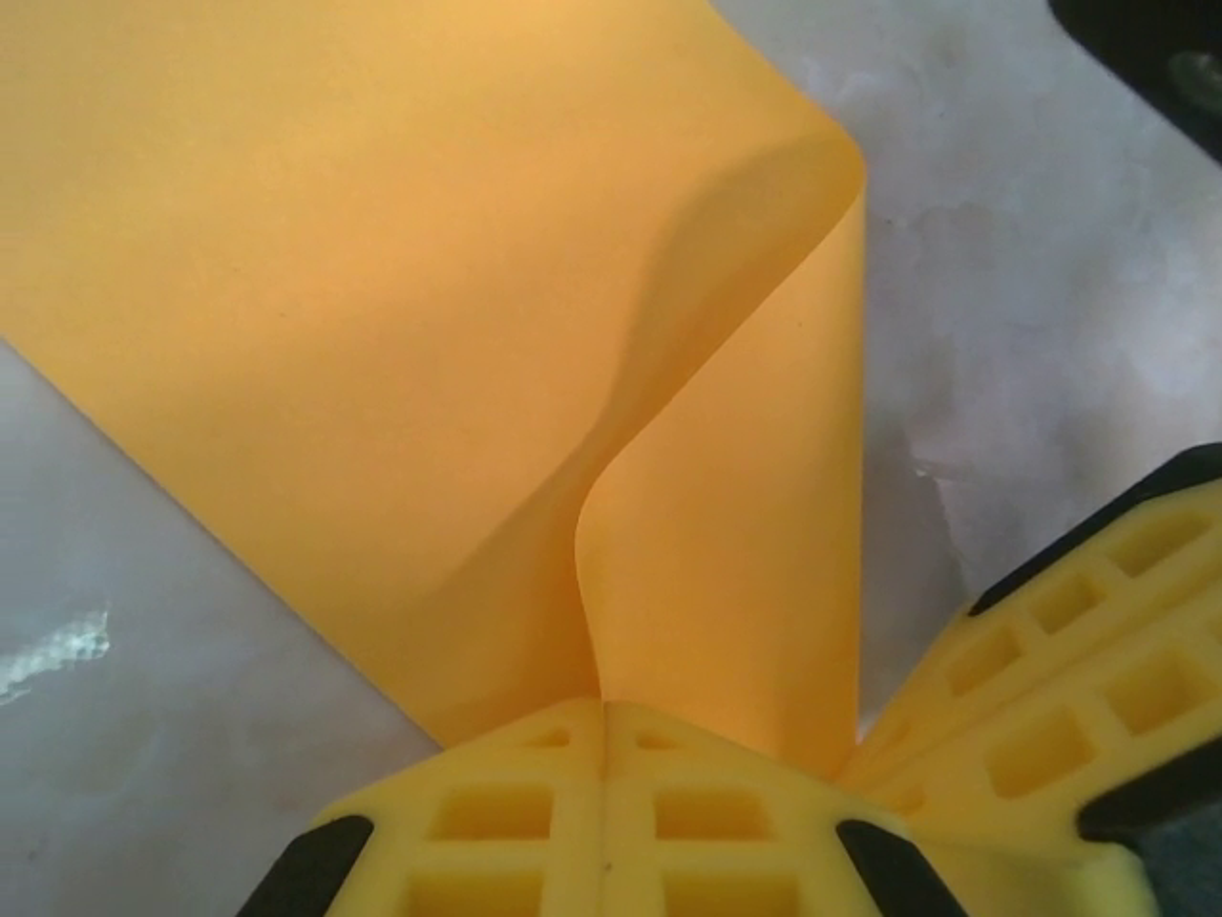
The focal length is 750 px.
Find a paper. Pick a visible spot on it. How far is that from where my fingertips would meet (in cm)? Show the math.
Where the fingertips would meet: at (605, 739), depth ≈ 9.4 cm
Paper: at (464, 300), depth ≈ 9.4 cm
Ahead = object depth - fingertip depth = 9.4 - 9.4 = 0.0 cm
Right of the fingertips ≈ -1.8 cm
Down from the fingertips ≈ -5.5 cm
Straight-line distance = sqrt(ahead^2 + right^2 + down^2) = sqrt(0.0^2 + (-1.8)^2 + (-5.5)^2) = 5.8 cm
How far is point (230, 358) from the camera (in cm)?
8.4
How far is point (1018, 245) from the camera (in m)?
0.140
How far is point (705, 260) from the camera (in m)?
0.108
